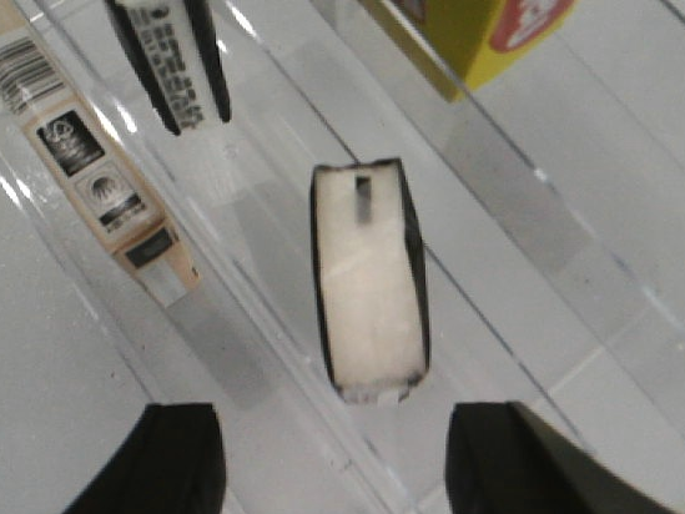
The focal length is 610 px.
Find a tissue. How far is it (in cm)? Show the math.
Location: (368, 280)
Endpoints: (359, 165), (381, 394)
Span in pixels = sqrt((381 - 359)**2 + (394 - 165)**2) = 230 px
Actual span ~ 5.6 cm
Depth = focal length * actual span / span in pixels = 610 * 5.6 / 230 = 14.9 cm
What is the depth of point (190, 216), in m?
0.304
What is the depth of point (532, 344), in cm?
30.0
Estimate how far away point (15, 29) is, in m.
0.226
